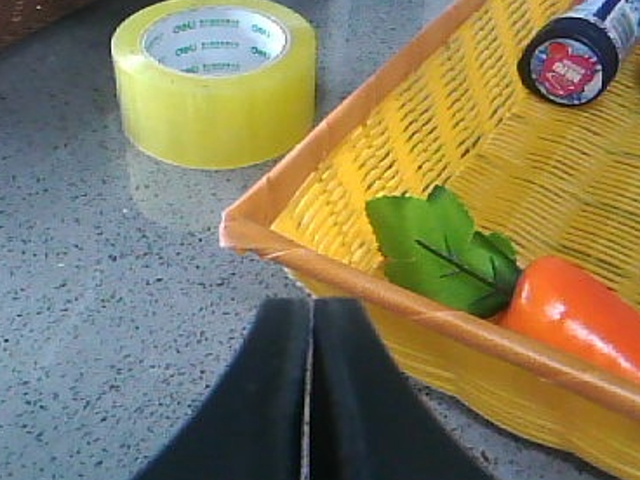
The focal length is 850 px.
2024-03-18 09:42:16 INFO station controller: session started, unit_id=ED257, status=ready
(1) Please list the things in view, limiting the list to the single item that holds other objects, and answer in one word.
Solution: Basket
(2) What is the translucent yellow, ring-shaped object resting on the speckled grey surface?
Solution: A roll of tape
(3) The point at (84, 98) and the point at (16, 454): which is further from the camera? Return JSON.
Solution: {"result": "point at (84, 98)"}
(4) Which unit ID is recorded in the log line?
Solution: ED257
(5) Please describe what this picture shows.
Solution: A dark gripper is positioned over a speckled grey surface beside a roll of clear yellowish tape and a yellow basket with an orange rim, which holds an orange object with a green leaf and a dark-capped container.
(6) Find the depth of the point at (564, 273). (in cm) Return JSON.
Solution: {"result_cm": 31.8}
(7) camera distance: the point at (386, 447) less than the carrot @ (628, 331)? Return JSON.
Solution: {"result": true}
